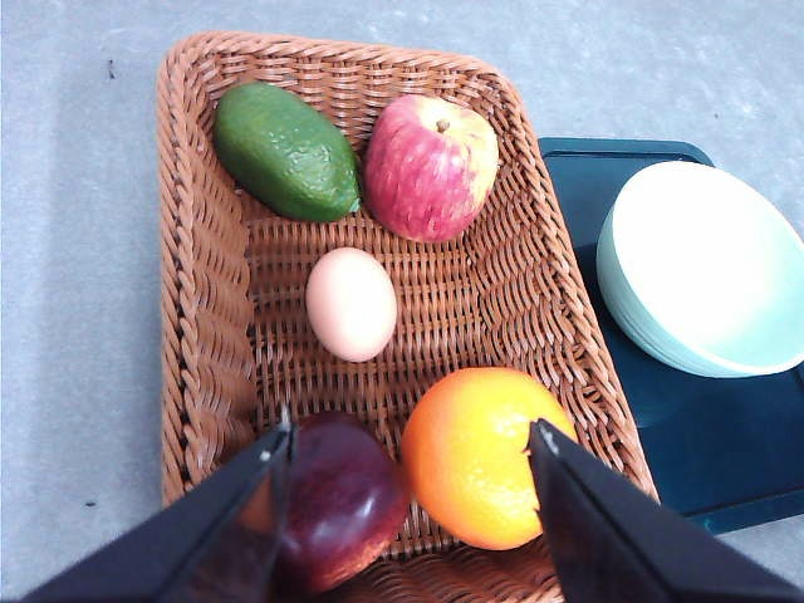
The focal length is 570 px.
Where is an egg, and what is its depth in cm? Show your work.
Location: (349, 298)
Edge pixels: (351, 248), (351, 361)
Apparent size = 361 − 248 = 113 px
Physical size ≈ 5.7 cm
Depth = focal length × physical size / apparent size = 570 × 5.7 / 113 = 28.8 cm
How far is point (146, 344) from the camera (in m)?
0.284
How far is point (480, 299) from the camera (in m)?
0.334
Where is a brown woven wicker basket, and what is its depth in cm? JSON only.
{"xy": [495, 295], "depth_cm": 32.5}
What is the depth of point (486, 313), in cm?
32.9
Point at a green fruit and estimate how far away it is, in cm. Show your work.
Location: (278, 145)
Edge pixels: (220, 102), (355, 208)
Apparent size = √((355 − 220)² + (208 − 102)²) = 172 px
Physical size ≈ 8.5 cm
Depth = focal length × physical size / apparent size = 570 × 8.5 / 172 = 28.2 cm
